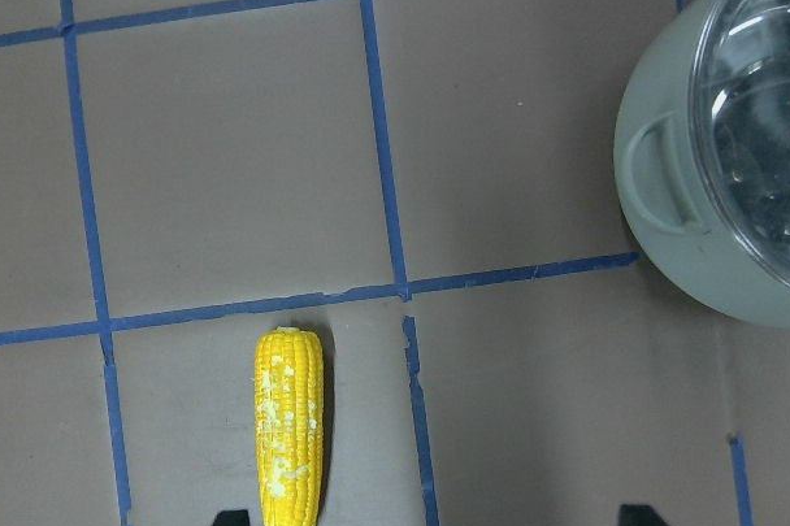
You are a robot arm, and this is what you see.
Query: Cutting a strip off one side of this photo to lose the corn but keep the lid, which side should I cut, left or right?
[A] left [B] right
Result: [A]
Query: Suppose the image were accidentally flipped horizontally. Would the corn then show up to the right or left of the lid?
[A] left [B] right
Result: [B]
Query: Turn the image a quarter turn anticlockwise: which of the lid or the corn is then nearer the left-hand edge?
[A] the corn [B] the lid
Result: [B]
